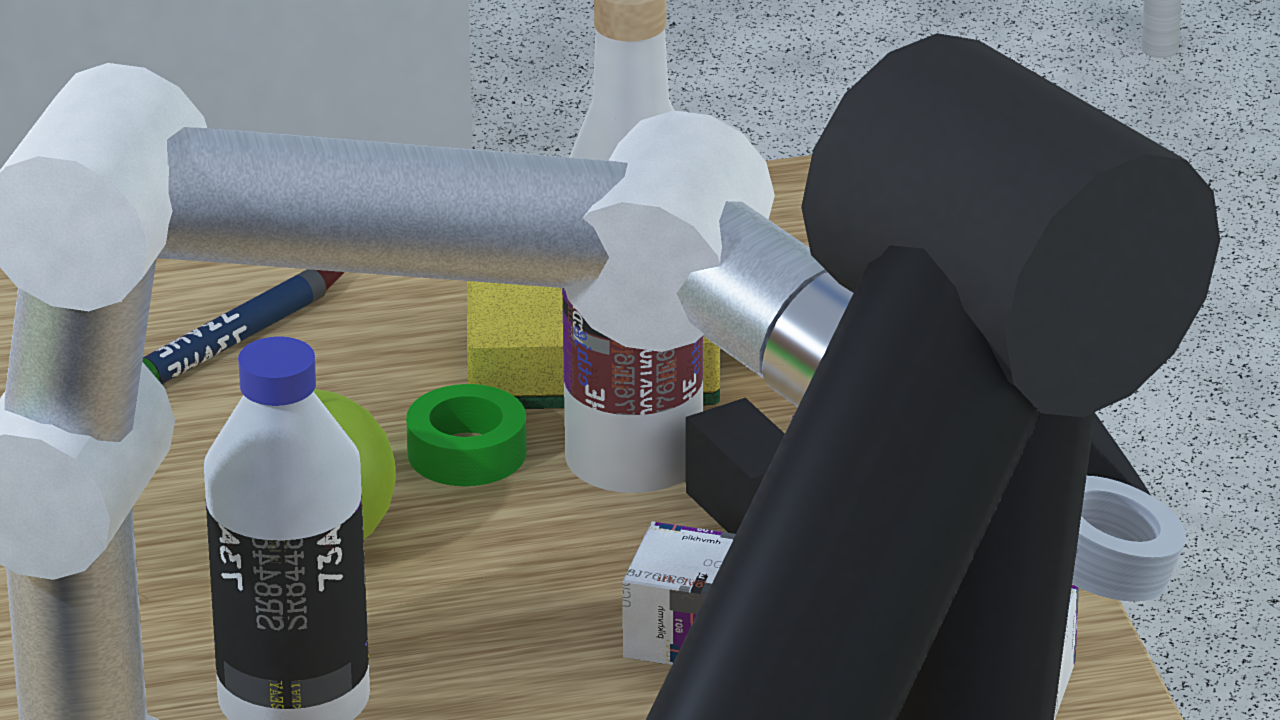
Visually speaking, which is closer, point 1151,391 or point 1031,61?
point 1151,391

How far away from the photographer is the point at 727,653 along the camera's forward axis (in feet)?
5.259

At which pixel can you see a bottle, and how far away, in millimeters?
(286, 547), 2121 millimeters

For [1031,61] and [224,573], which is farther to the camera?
[1031,61]

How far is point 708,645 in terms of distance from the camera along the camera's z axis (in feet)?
5.284

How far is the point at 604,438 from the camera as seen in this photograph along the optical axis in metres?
2.307

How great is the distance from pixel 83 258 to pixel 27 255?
0.071 feet

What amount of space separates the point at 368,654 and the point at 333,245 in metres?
0.281

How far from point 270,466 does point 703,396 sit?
0.316 m

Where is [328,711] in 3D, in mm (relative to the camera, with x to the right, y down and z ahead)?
(-125, 141, 2170)

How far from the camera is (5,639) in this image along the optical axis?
2231 millimetres

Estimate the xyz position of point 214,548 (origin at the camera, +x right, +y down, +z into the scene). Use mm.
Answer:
(-169, 75, 2142)

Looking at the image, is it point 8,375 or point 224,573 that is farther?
point 224,573

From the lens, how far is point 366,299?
2452mm

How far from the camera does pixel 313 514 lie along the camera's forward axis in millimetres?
2117

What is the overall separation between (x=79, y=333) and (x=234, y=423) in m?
0.168

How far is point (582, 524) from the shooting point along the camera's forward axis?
2.299 m

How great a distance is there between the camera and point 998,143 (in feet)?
5.356
